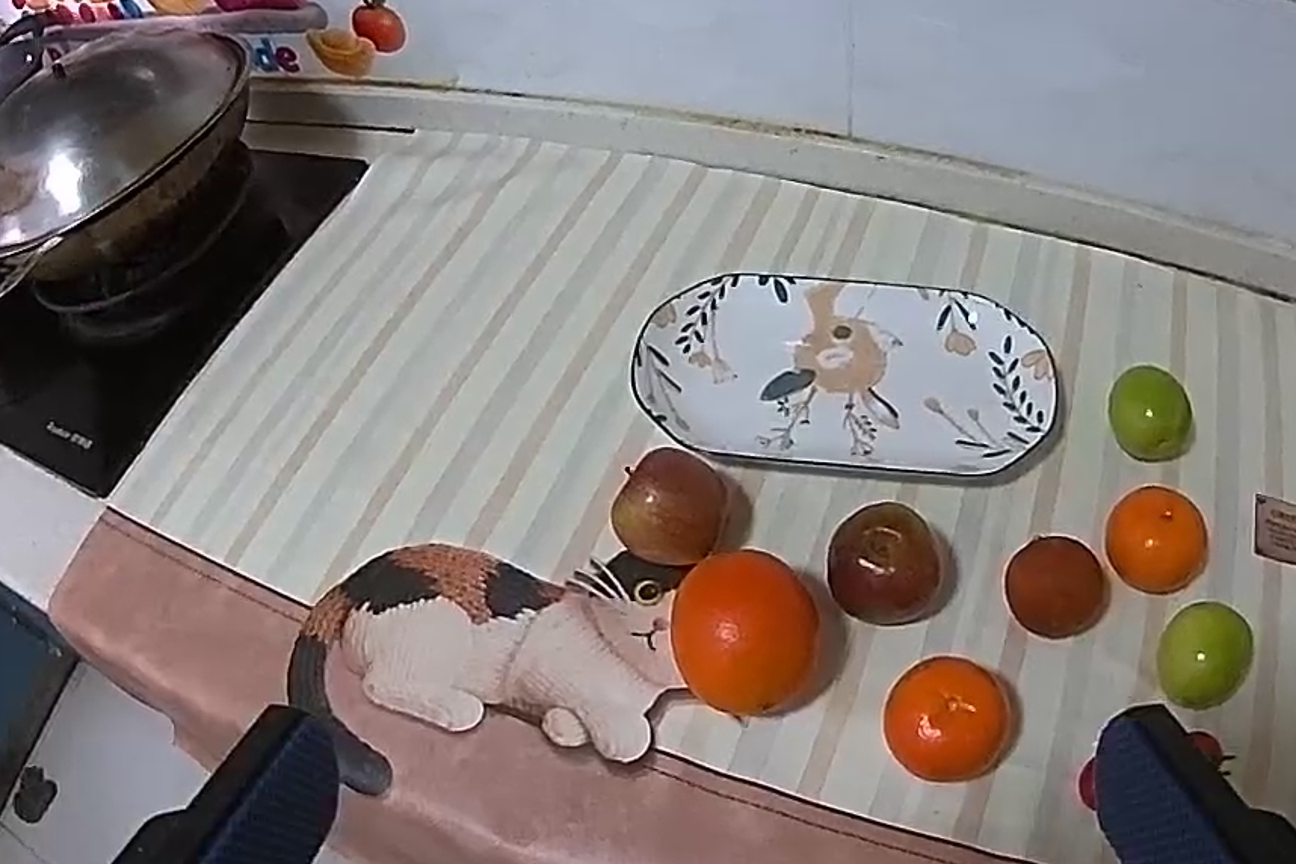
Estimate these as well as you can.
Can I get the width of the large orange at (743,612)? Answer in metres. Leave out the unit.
0.074

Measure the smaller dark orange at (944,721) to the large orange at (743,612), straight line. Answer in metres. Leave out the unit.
0.114

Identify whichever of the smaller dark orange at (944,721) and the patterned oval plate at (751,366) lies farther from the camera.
patterned oval plate

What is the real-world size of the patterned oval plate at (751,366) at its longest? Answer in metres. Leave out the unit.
0.281

